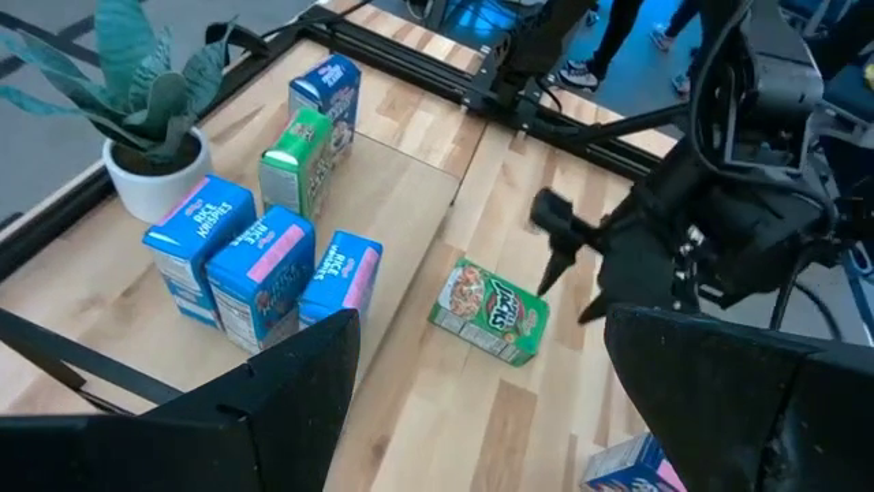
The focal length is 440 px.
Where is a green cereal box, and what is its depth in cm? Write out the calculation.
Pixel: (496, 315)
Opposite edges: (444, 288), (540, 339)
Size in pixels = sqrt((540 - 444)^2 + (339 - 288)^2) = 109 px
Real size: about 12.1 cm
Depth = focal length * real size / size in pixels = 440 * 12.1 / 109 = 48.8 cm
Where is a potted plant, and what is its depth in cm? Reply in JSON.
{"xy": [146, 122], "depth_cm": 37.3}
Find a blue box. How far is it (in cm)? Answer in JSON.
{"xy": [337, 291], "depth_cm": 31.8}
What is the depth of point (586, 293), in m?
0.596
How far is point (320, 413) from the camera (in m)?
0.082
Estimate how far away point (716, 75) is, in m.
0.316
